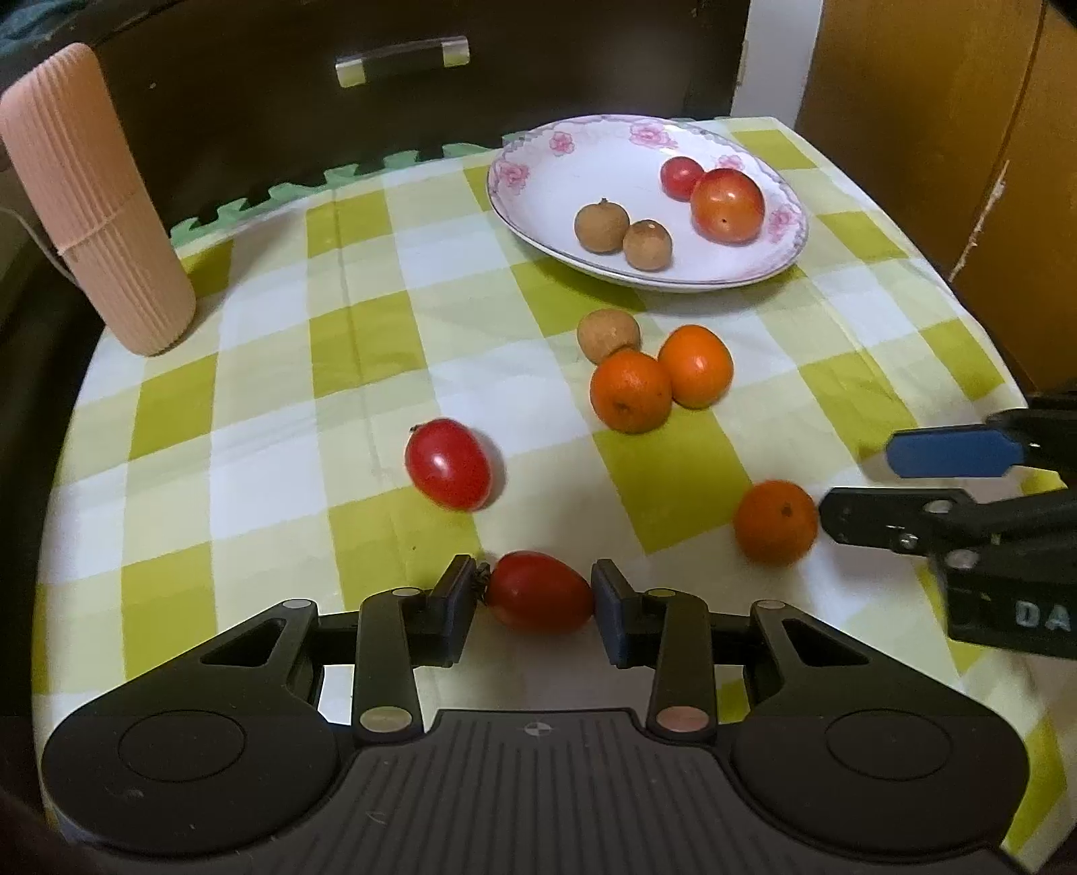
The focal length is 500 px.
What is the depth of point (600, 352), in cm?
21.6
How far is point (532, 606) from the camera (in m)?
0.141
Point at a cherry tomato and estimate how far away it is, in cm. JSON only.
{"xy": [446, 463], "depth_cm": 17.5}
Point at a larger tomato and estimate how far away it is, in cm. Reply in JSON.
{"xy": [727, 202], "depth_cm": 23.5}
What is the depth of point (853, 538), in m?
0.134
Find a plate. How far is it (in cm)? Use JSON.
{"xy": [566, 165], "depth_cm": 29.2}
